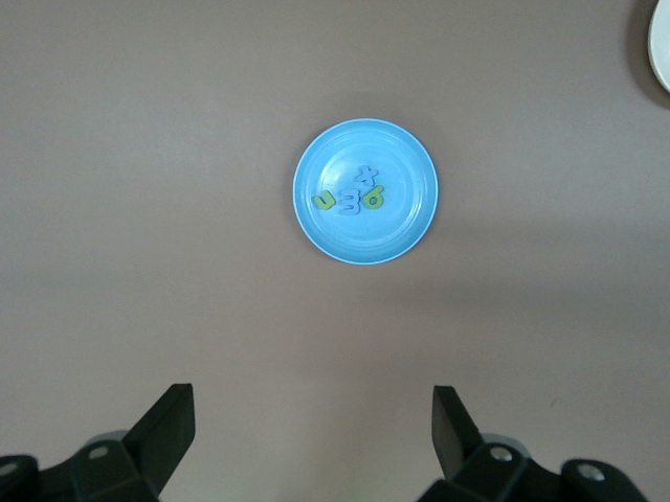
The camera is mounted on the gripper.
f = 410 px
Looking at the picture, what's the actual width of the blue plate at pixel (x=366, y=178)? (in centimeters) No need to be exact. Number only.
20
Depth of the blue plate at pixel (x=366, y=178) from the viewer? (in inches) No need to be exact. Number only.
23
